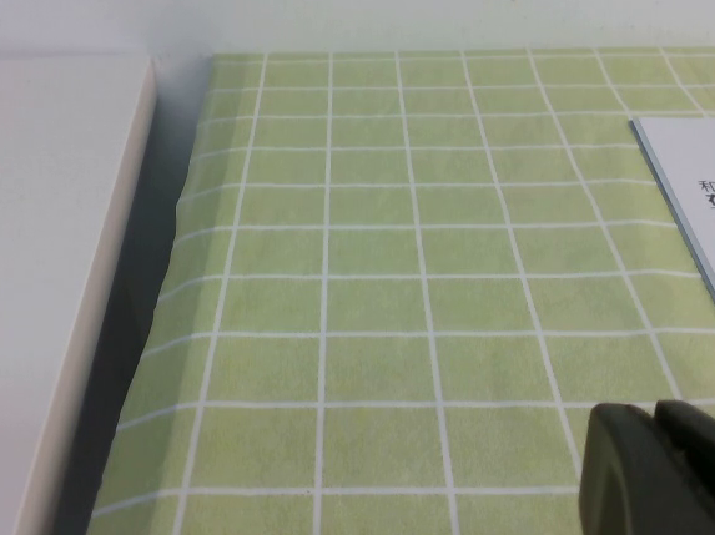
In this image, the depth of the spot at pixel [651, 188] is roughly 0.45 m.
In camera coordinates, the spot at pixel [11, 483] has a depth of 0.30 m.
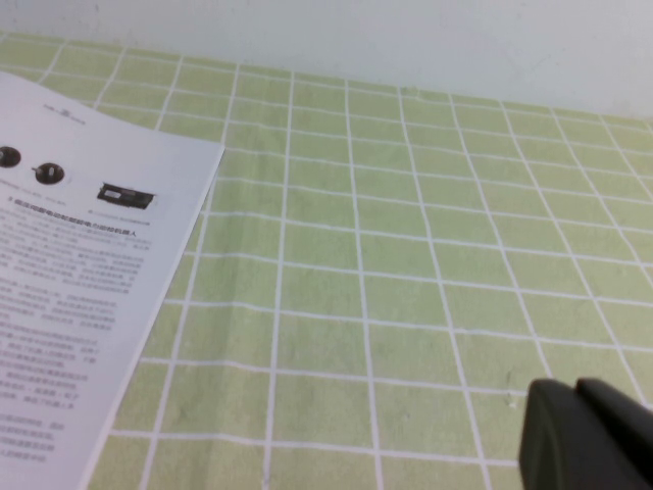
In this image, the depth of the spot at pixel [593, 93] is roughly 0.58 m.
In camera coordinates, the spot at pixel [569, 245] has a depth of 0.43 m.
